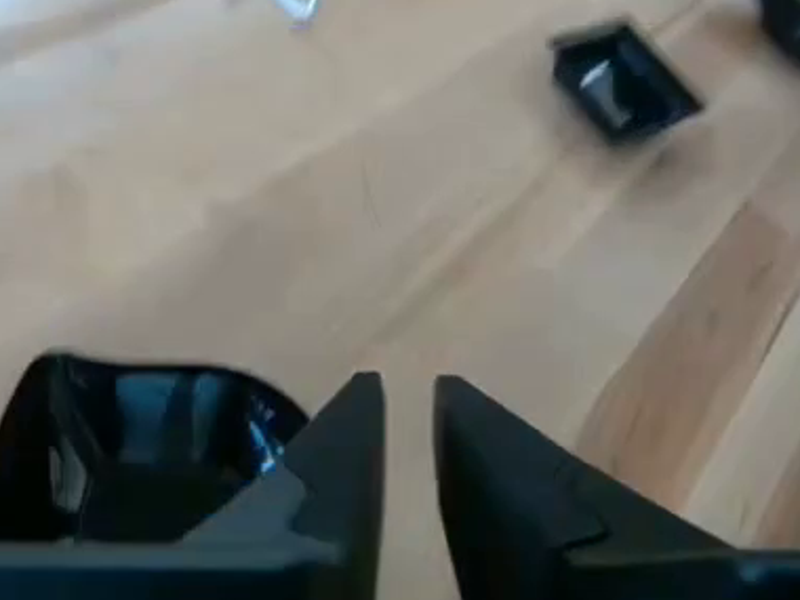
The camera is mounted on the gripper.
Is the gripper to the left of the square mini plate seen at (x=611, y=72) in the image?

yes

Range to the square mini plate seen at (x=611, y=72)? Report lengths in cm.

The depth is 32.7 centimetres.

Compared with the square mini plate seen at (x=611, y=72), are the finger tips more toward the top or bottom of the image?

The finger tips are closer to the bottom edge than the square mini plate seen at (x=611, y=72).

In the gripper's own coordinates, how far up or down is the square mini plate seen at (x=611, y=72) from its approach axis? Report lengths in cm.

Should be 4.3 centimetres up.

